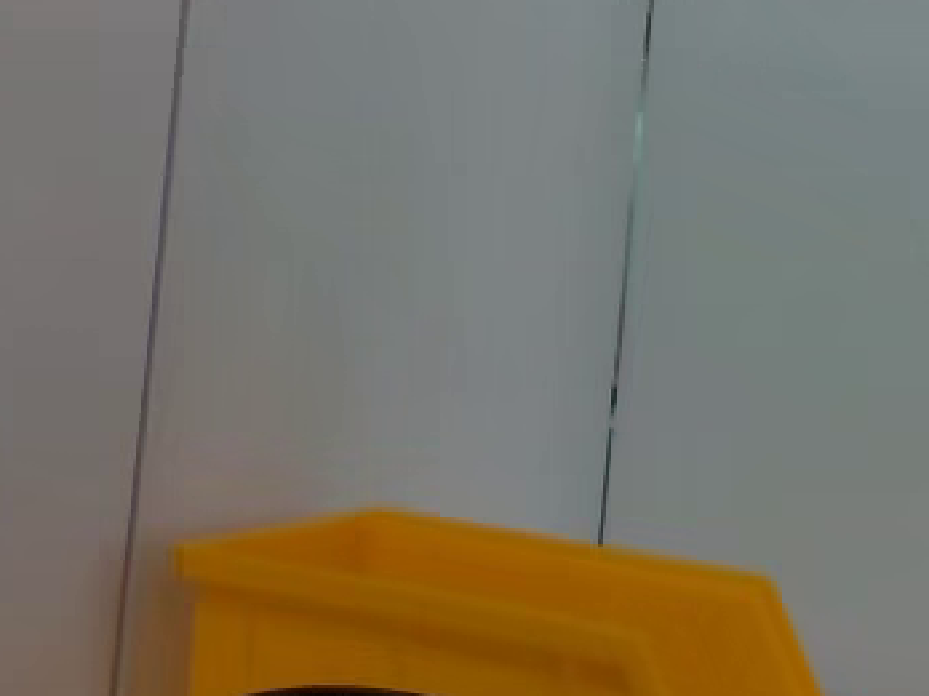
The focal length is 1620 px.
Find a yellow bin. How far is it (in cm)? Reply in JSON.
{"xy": [647, 684], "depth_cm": 50.9}
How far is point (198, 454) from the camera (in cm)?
65.7
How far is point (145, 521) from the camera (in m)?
0.634
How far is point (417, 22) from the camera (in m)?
0.773
